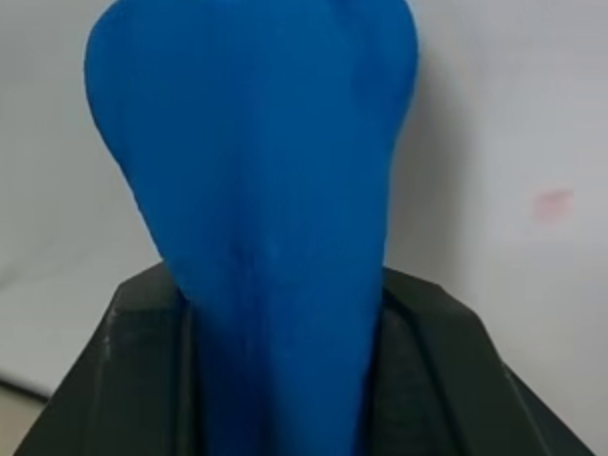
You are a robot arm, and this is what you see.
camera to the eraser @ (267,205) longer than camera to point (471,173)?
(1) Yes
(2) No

(2) No

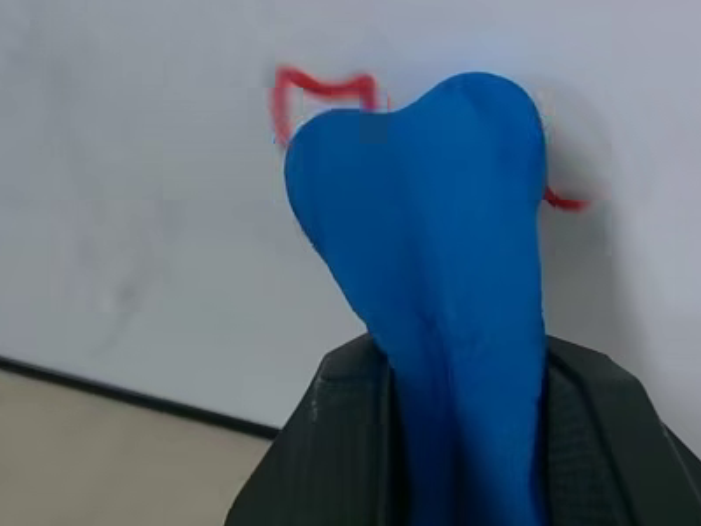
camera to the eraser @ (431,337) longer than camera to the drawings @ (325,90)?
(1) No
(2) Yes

(1) No

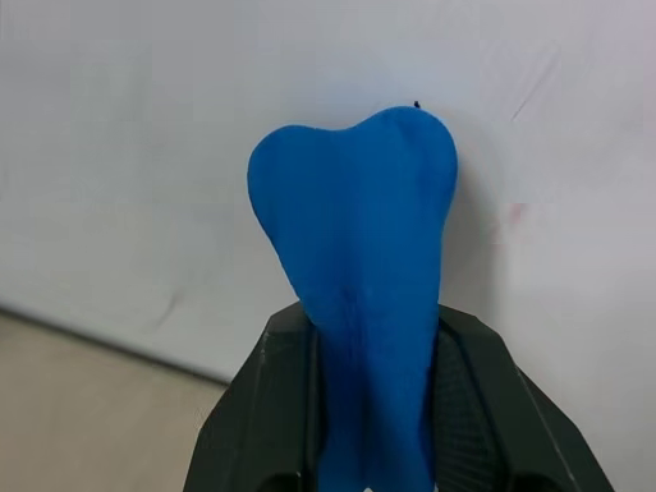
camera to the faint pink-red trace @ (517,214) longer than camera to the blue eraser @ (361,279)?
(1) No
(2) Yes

(2) Yes

